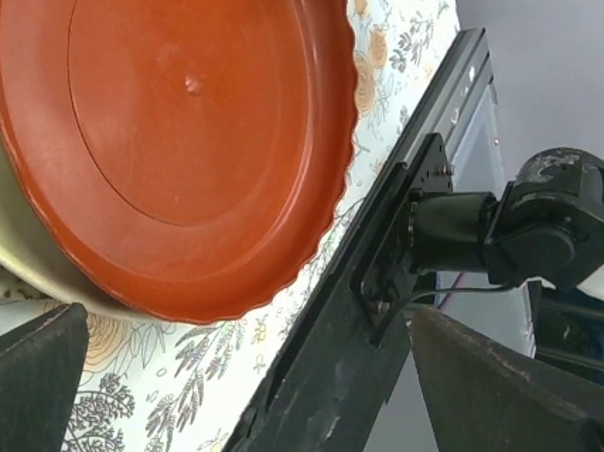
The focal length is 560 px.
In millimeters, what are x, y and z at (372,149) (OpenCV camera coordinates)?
(50, -55, 407)

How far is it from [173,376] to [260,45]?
14.7 centimetres

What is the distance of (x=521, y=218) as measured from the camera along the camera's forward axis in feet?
1.23

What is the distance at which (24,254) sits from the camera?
15.3 cm

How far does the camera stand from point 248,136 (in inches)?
9.14

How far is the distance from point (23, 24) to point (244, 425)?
0.712ft

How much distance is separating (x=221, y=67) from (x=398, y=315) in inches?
10.94

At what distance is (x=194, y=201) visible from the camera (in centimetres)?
20.9

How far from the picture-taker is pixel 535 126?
0.68 m

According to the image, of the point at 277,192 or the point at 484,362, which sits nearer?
the point at 484,362

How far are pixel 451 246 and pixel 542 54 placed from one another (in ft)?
1.04

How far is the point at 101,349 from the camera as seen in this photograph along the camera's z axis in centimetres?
20.4

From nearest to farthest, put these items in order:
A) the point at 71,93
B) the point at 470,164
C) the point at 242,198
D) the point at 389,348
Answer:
the point at 71,93 → the point at 242,198 → the point at 389,348 → the point at 470,164

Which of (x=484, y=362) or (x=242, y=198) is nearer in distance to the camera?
(x=484, y=362)

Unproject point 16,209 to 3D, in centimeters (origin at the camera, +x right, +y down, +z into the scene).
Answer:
(-8.2, -0.5, 15.4)

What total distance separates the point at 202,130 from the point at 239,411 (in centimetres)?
14.5

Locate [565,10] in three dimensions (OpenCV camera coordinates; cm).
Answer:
(26.0, -21.4, 58.2)

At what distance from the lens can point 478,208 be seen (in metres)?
0.41

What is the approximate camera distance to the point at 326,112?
10.47 inches

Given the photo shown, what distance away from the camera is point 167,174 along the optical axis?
0.648 feet

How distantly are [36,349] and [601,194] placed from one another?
35.9 centimetres

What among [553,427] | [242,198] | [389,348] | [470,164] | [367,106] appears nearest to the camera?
[553,427]

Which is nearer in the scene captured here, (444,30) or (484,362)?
(484,362)
